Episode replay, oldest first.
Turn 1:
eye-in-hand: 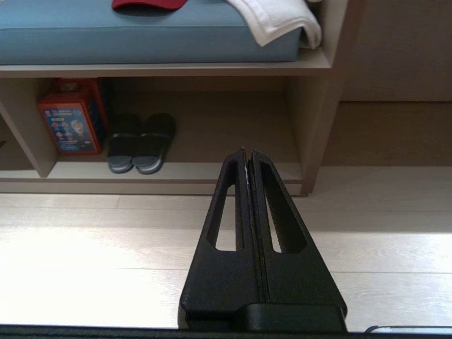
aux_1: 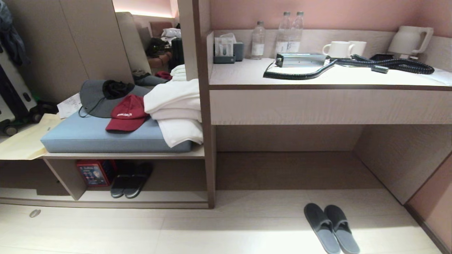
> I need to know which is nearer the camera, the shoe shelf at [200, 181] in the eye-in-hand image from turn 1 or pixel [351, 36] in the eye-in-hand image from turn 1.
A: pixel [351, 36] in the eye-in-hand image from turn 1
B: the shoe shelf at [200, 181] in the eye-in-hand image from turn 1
A
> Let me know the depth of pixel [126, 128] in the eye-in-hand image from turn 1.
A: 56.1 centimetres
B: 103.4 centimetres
B
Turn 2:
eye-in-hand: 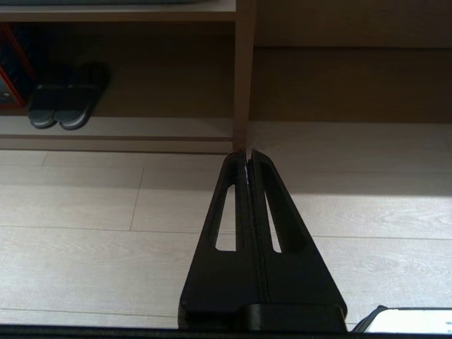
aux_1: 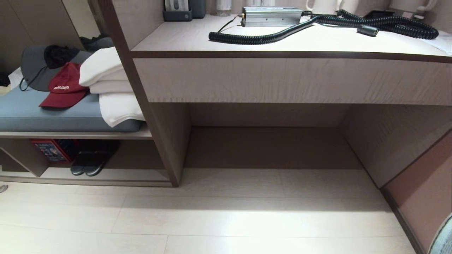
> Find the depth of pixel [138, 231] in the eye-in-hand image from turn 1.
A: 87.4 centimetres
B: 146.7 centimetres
A
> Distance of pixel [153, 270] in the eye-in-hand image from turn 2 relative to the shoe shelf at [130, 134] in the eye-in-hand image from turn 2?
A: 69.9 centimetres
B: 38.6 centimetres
B
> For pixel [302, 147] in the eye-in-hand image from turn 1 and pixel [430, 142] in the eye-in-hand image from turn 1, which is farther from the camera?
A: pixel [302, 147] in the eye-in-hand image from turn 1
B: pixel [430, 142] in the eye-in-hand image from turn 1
B
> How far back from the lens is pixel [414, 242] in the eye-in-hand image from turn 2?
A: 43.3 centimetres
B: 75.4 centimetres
B
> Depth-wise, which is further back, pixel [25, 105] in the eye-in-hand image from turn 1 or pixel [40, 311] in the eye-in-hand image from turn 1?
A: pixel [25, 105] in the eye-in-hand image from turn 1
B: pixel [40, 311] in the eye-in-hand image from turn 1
A
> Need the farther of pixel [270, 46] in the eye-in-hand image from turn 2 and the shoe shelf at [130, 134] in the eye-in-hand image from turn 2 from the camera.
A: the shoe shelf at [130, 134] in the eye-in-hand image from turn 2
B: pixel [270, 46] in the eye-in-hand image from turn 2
B
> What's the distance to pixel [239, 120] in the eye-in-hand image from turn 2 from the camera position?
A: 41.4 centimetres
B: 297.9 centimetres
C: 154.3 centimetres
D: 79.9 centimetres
D
